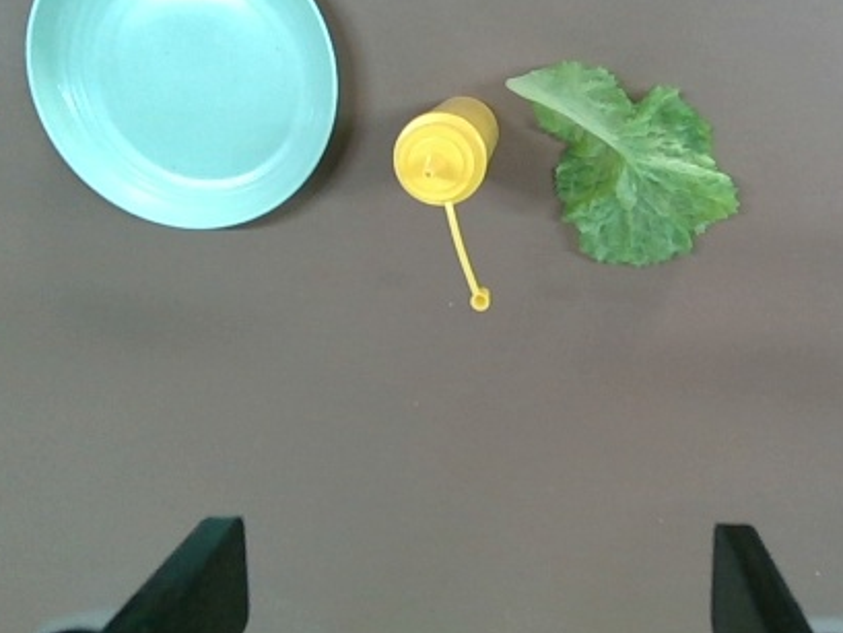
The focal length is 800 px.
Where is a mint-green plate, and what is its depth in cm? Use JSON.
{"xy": [178, 46], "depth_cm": 52.3}
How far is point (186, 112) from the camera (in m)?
0.534
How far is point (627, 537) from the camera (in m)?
0.623
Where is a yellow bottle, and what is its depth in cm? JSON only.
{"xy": [444, 145], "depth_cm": 39.3}
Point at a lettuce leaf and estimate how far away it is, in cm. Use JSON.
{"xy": [642, 184], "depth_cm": 53.2}
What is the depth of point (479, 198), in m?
0.554
